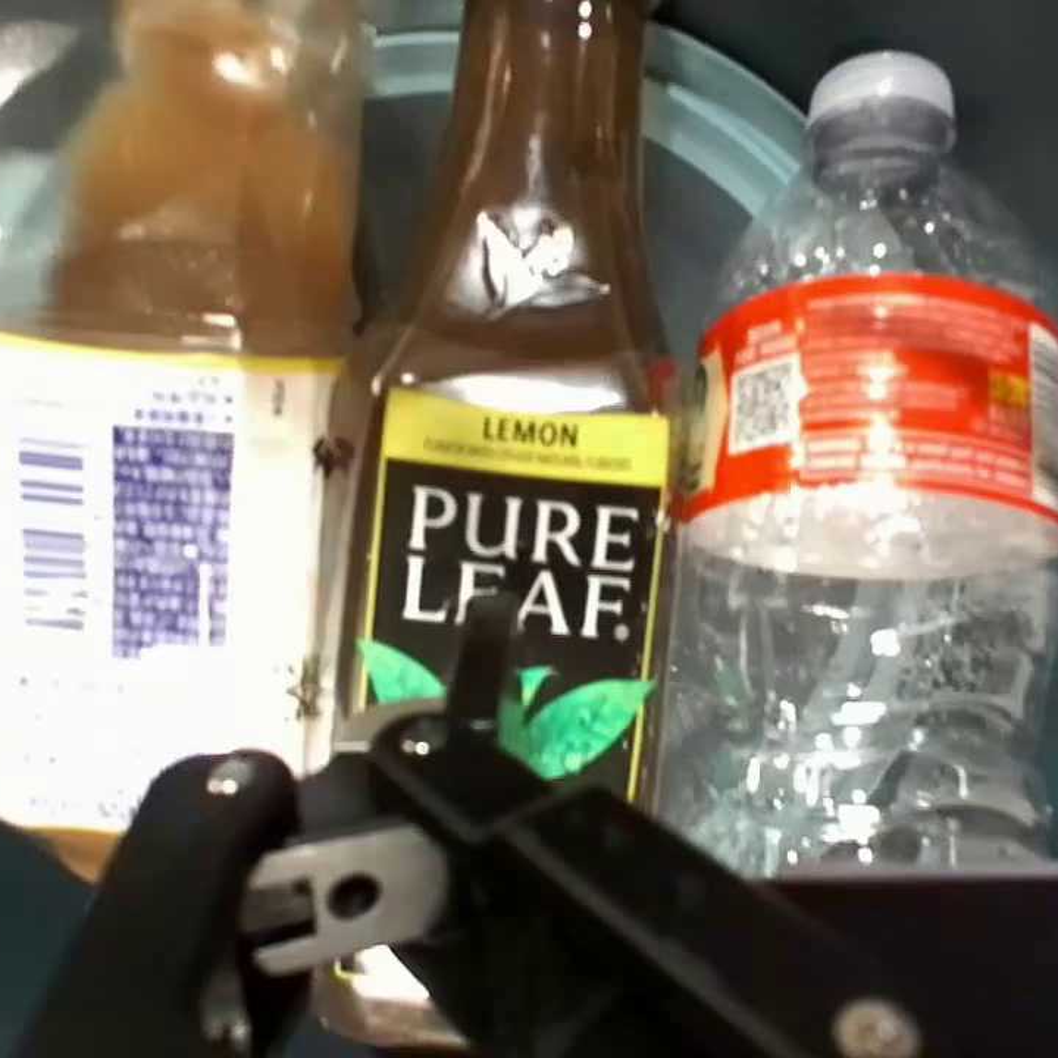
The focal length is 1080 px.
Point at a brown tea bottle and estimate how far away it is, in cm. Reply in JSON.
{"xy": [497, 420], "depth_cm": 18.5}
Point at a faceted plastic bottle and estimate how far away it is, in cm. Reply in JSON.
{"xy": [869, 501], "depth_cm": 16.7}
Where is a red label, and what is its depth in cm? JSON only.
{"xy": [876, 376], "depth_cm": 16.9}
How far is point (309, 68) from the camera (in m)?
0.196
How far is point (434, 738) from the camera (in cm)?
11.6
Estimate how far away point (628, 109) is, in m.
0.200
